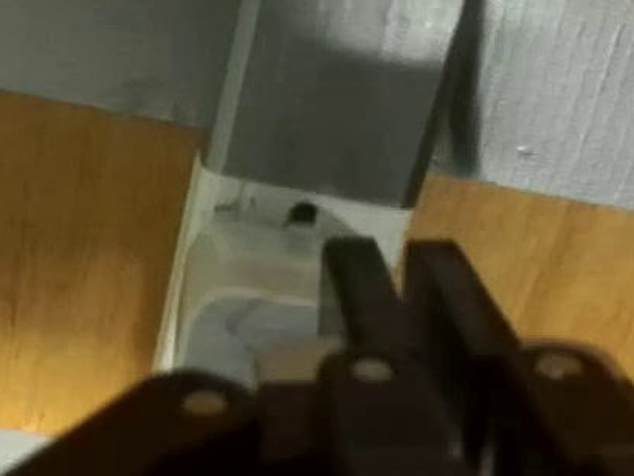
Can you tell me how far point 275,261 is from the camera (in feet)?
0.722

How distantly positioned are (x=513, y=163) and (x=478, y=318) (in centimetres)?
11.0

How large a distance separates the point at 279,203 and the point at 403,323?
8.2 centimetres

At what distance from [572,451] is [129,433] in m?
0.043

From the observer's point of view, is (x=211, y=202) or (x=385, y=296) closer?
(x=385, y=296)

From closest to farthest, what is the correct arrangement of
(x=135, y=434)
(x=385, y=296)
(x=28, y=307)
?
(x=135, y=434) < (x=385, y=296) < (x=28, y=307)

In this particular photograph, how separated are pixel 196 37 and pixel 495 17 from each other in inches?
2.43

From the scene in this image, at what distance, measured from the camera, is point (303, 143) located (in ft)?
0.714

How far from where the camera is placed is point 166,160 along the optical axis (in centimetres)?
24.5

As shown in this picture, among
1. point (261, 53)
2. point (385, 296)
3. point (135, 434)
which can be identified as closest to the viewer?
point (135, 434)

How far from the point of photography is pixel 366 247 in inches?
6.60

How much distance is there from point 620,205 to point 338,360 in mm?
145

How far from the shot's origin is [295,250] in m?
0.223

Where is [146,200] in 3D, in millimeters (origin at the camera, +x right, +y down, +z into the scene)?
(-38, -8, 249)

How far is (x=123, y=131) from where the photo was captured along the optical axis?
0.794ft

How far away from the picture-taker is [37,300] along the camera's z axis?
0.256 m

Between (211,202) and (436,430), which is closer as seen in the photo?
(436,430)

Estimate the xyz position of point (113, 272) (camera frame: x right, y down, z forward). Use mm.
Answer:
(-46, 8, 255)

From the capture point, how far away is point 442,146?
0.248 meters

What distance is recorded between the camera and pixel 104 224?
0.820 ft

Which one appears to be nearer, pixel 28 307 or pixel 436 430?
pixel 436 430

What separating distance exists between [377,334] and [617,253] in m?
0.137

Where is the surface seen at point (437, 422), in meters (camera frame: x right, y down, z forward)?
(0.012, 0.019, 0.117)
